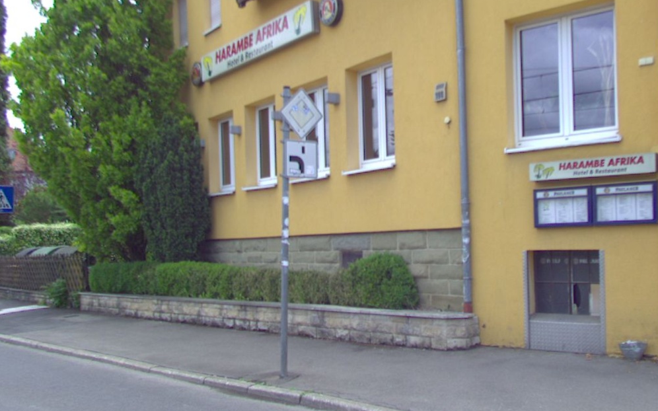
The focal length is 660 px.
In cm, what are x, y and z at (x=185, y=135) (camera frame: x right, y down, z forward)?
(-303, -143, 1422)

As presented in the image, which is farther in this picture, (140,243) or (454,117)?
(140,243)

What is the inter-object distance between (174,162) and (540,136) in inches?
307

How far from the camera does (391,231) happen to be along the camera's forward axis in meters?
9.70

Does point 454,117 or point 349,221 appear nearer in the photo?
point 454,117

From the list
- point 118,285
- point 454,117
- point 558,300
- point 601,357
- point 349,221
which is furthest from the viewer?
point 118,285

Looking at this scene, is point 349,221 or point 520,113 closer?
point 520,113

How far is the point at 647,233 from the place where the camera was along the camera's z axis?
7128 mm

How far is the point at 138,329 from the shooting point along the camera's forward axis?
1194 centimetres

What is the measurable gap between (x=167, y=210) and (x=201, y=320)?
8.74 feet

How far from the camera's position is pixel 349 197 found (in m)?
10.4

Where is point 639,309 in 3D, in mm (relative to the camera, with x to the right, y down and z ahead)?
(3449, 1120, 7177)

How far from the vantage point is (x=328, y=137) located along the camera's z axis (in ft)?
35.3

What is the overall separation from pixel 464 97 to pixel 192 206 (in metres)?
7.06

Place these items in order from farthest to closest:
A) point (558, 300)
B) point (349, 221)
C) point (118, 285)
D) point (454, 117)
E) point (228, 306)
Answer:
point (118, 285), point (228, 306), point (349, 221), point (454, 117), point (558, 300)

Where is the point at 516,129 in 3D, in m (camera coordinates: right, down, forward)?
(2.39, -0.93, 8.38)

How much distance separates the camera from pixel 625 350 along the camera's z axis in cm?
720

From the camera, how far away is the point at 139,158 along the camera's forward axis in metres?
13.6

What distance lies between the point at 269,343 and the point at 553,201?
14.6 feet

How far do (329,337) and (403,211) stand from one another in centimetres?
209

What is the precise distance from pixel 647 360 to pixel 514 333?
1.58m

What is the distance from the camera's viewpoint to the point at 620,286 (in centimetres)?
727

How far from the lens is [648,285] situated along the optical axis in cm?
711
